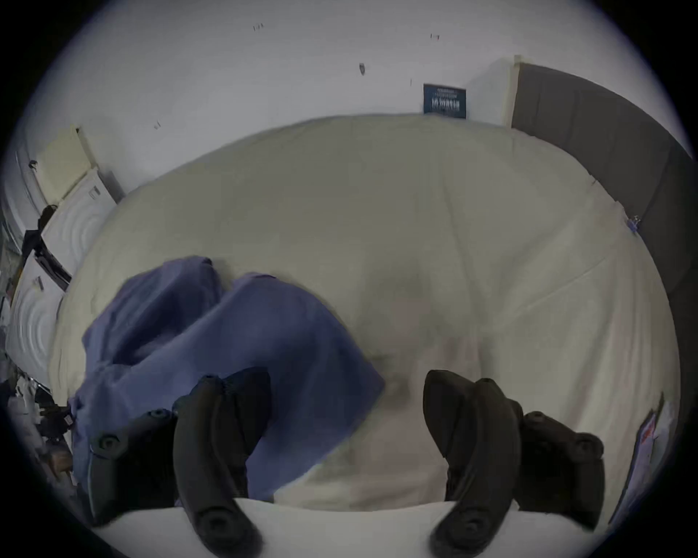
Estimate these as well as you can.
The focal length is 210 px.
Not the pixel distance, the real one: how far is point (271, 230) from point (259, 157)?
30.8 cm.
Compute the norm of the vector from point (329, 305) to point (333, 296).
0.8 cm.
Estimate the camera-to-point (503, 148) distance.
30.3 cm.
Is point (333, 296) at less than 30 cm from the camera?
Yep.
